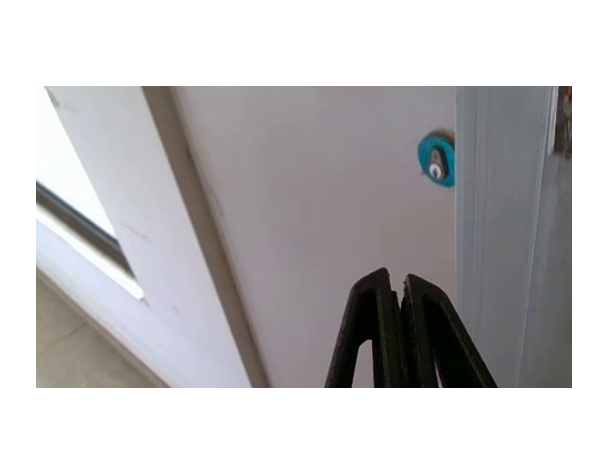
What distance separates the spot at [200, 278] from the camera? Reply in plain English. Maybe 1.11 metres.
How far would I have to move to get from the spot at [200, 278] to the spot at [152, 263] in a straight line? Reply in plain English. Roughly 0.23 metres.
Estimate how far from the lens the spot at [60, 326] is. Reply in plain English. Depth: 2.29 metres.
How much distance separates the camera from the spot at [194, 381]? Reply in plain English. 1.58 metres from the camera.
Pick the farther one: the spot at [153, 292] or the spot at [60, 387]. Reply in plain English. Probably the spot at [60, 387].
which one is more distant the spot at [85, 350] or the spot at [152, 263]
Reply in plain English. It's the spot at [85, 350].
